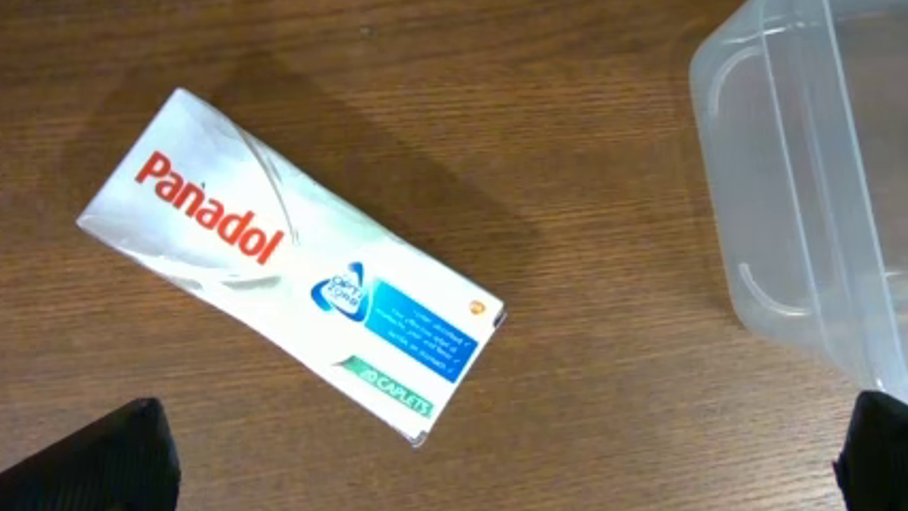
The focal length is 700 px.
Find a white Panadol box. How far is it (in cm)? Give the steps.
Position in the image: (293, 267)
Endpoints: (129, 156), (463, 376)
Apparent size = sqrt((463 - 129)^2 + (376 - 156)^2) = 400 px
Physical size: about 11.9 cm
Depth = focal length * physical size / apparent size = 700 * 11.9 / 400 = 20.8 cm
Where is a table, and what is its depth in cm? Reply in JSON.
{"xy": [512, 497], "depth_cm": 23.4}
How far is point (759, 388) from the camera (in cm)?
24.7
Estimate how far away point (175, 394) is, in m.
0.225
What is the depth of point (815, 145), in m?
0.145
